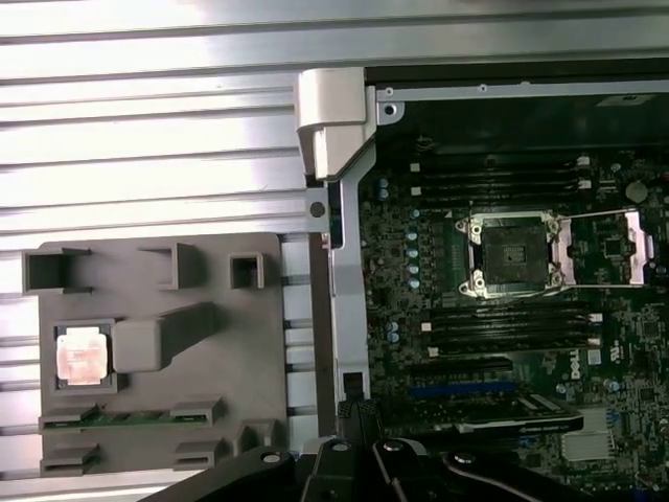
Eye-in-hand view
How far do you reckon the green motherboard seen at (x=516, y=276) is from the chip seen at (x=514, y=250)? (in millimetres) 23 millimetres
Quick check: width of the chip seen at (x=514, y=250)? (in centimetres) 5.8 centimetres
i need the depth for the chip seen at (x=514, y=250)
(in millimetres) 364 millimetres
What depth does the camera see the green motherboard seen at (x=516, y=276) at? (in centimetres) 36.4 centimetres
